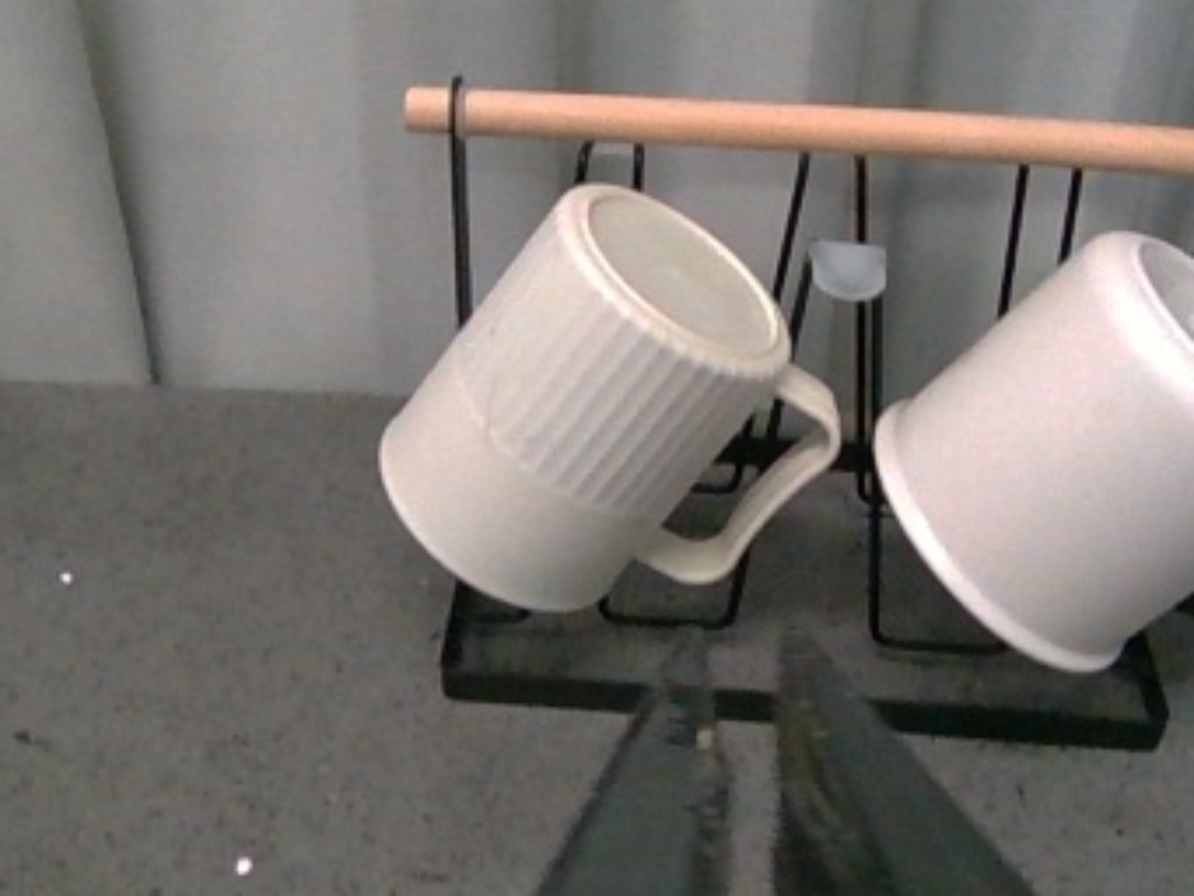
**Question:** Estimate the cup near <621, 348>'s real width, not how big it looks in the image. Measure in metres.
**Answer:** 0.114

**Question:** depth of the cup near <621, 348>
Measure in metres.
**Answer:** 0.345

